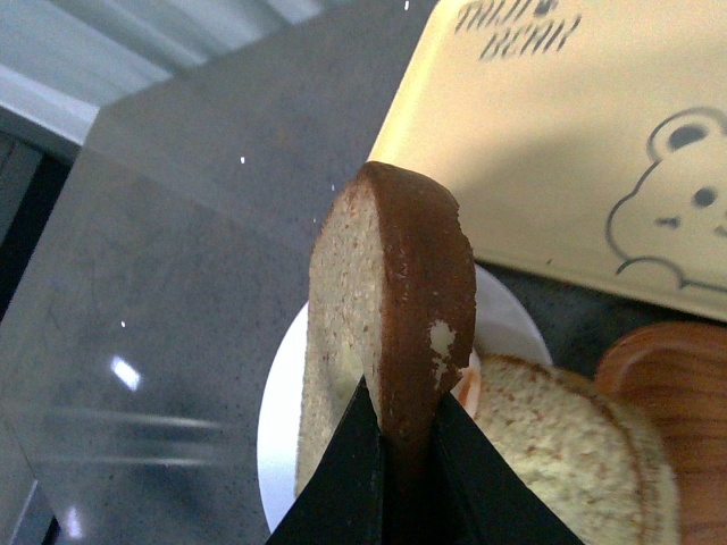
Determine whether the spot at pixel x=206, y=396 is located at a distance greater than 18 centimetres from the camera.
Yes.

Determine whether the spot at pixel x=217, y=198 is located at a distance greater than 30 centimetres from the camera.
Yes.

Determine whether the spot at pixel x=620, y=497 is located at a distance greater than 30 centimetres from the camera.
No.

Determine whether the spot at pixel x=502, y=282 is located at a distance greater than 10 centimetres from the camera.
Yes.

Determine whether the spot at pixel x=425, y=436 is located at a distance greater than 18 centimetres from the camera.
No.

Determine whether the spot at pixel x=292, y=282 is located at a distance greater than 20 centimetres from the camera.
Yes.

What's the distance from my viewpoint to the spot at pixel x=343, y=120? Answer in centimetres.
40.1 centimetres.

